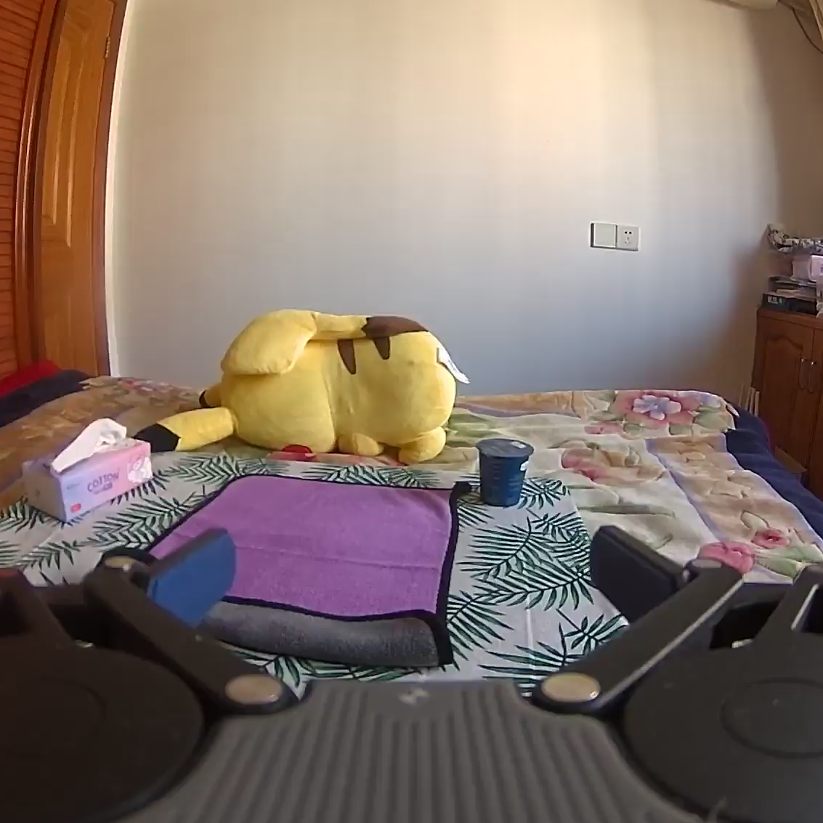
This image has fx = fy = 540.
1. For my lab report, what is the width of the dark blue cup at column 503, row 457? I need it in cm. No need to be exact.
5 cm
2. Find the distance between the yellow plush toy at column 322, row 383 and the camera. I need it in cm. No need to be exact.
Roughly 83 cm from the viewpoint.
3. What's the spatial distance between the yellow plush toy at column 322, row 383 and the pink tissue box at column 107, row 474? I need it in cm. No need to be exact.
The distance is about 36 cm.
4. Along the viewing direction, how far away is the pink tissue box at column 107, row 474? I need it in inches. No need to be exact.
Its depth is about 22 in.
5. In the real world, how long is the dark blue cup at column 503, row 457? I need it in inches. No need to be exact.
Probably 3 in.
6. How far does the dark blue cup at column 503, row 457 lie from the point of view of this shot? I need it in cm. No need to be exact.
60 cm, roughly.
